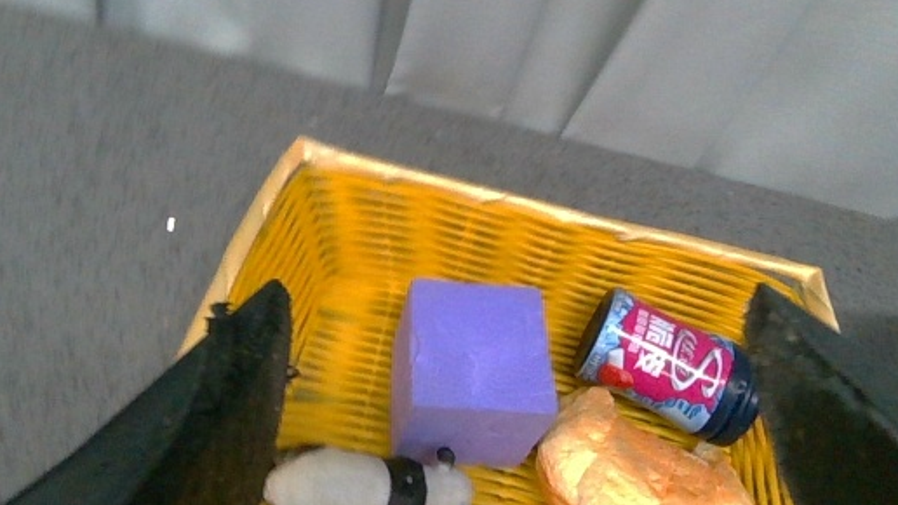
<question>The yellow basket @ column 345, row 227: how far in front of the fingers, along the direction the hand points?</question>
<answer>Around 8.6 in.</answer>
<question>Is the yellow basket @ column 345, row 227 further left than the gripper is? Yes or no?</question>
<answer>Yes.</answer>
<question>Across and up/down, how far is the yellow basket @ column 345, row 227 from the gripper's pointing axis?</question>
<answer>2.4 in to the left; 5.2 in down.</answer>
